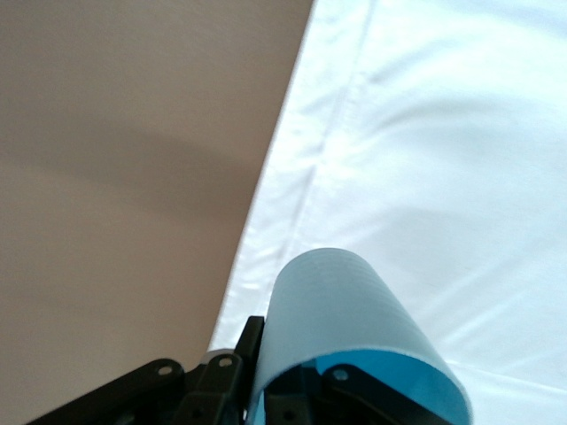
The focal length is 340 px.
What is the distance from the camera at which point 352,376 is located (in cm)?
10.8

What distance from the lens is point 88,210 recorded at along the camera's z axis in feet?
1.072

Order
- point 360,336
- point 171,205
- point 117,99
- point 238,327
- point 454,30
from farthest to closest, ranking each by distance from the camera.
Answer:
point 238,327, point 171,205, point 117,99, point 454,30, point 360,336

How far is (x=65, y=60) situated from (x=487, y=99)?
13.25 inches

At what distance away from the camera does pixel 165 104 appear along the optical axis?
283mm

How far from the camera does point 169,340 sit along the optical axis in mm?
388

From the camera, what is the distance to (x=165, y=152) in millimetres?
300

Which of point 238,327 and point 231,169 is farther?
point 238,327

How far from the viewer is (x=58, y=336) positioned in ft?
1.298

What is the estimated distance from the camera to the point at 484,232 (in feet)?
1.018

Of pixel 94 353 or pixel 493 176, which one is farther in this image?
pixel 94 353

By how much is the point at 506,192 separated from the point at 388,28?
170 millimetres

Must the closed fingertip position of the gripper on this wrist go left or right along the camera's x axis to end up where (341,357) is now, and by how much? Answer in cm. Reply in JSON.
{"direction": "right", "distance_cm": 4.0}

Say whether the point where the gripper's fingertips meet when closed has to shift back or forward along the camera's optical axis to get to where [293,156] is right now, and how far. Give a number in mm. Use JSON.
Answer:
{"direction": "forward", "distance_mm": 128}

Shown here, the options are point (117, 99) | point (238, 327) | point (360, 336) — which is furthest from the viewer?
point (238, 327)

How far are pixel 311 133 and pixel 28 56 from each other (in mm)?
235

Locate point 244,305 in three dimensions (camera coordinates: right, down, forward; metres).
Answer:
(-0.044, 0.092, 0.357)

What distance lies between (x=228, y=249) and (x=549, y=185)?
0.953 feet

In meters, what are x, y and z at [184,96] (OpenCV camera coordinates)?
(-0.083, -0.098, 0.279)

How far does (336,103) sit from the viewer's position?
0.895 feet

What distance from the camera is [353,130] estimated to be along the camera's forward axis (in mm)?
281

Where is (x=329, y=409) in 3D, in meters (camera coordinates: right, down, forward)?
(0.014, 0.061, 0.108)

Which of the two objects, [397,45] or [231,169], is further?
[231,169]

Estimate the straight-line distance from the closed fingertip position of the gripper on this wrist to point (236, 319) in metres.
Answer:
0.211

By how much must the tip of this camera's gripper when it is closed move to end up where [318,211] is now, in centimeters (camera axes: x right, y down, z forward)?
(3.9, -6.7, 14.6)

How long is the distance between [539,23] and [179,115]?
0.913 feet

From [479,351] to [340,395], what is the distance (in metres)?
0.339
